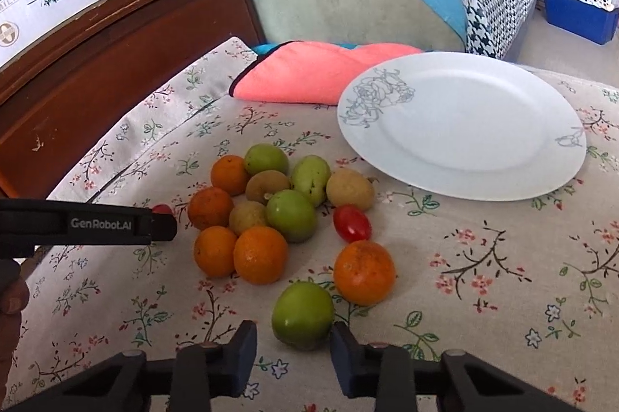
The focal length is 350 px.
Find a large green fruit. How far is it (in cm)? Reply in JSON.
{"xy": [302, 311], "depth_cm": 16.1}
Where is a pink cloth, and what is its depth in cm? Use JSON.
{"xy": [297, 72], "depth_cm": 33.2}
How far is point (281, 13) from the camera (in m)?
0.463
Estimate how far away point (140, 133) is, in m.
0.370
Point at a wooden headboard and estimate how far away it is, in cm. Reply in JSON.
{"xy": [34, 119], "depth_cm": 29.1}
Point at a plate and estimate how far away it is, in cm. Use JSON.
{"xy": [450, 124], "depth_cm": 24.5}
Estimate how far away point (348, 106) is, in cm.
26.9
